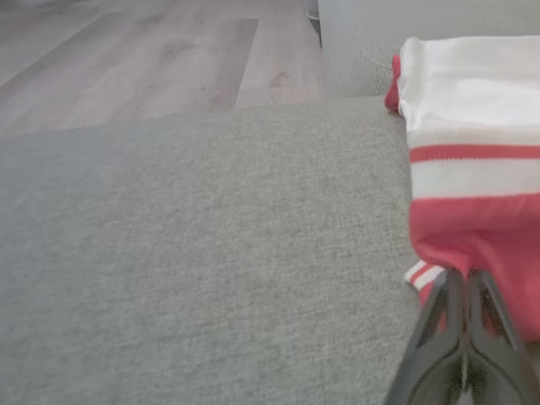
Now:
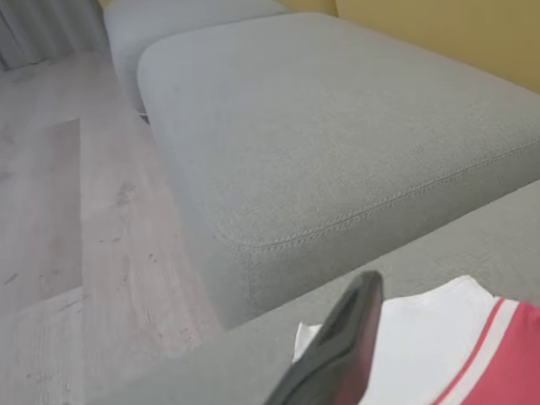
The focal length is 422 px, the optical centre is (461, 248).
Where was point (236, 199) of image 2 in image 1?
[384, 33]
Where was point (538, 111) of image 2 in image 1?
out of view
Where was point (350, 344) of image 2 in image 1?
on the gripper
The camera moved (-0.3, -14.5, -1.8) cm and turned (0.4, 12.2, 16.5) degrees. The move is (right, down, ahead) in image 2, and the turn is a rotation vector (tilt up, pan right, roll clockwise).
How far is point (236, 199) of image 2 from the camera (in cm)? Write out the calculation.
Same point in image 1: (384, 33)
Lens distortion: small
With the camera's turn undone = (384, 33) rotated by (-0.4, -12.2, -16.5) degrees = (223, 66)
Parallax in y = 66 - 199 = -133 px
Pixels from centre = 66 - 248 = -182 px
Depth = (focal length · move down - pixels from centre · move ahead) / parallax = (422 · (-14.5) - (-182) · (-1.8)) / (-133) = (-6119 - 327.6) / (-133) = -6446.6 / (-133) = 48.5 cm
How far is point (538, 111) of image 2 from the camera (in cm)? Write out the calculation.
Same point in image 1: out of view, so can't triangulate
Depth ≈ 62.9 cm
